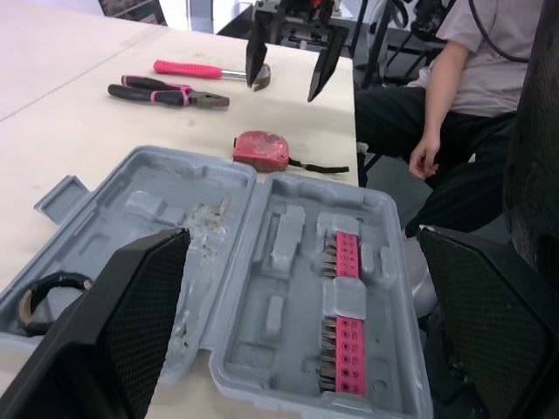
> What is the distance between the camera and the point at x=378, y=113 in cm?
91.4 centimeters, roughly.
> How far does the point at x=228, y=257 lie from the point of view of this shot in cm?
It's 23.5 centimeters away.
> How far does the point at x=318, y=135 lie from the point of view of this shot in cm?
43.1 centimeters or so.
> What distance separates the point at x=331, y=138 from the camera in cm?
Roughly 43.2 centimeters from the viewpoint.
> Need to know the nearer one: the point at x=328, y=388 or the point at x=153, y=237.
The point at x=153, y=237 is closer.
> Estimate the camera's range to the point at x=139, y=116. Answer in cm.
Estimated at 40.6 centimeters.
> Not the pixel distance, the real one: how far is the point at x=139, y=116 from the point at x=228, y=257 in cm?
~26.0 centimeters
